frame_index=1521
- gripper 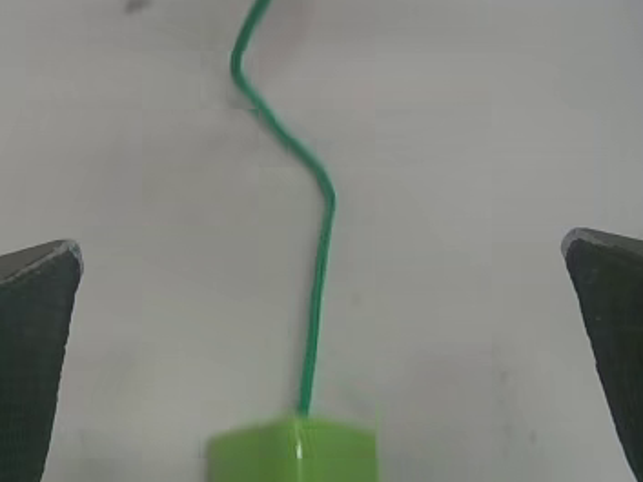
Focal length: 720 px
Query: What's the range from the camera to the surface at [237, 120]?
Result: I'd estimate 16.8 cm.
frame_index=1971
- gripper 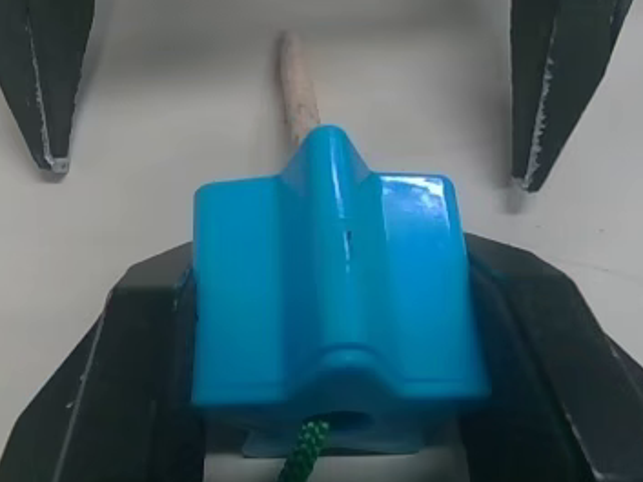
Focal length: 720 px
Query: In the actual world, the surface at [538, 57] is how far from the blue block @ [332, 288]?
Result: About 5.5 cm.
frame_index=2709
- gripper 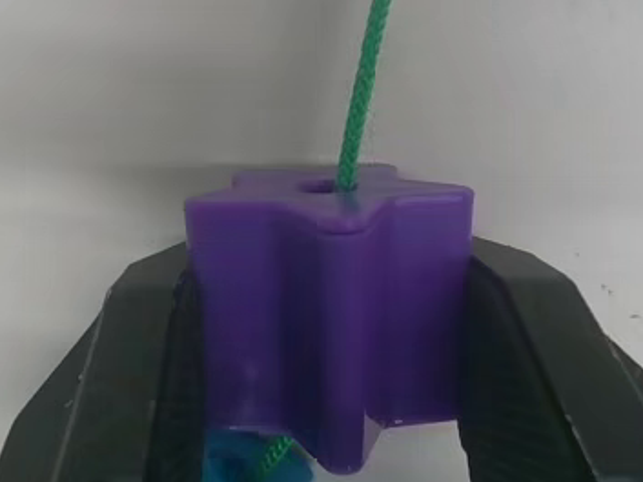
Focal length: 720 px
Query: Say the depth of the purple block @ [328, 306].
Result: 7.7 cm from the camera.
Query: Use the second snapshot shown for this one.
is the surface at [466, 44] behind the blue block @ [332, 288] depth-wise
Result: Yes
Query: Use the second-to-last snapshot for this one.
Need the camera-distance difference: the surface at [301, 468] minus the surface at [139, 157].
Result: Depth difference is -3.7 cm.
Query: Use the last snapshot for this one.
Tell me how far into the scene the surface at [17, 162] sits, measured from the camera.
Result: Close to 10.6 cm.
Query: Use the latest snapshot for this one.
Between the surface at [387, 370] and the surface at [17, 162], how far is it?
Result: They're about 6.4 cm apart.
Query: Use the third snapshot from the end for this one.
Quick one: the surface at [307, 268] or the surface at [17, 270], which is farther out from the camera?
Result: The surface at [307, 268] is further.
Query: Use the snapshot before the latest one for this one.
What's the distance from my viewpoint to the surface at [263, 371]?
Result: I'd say 7.5 cm.
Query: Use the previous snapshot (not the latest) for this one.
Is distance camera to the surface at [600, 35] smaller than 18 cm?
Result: Yes
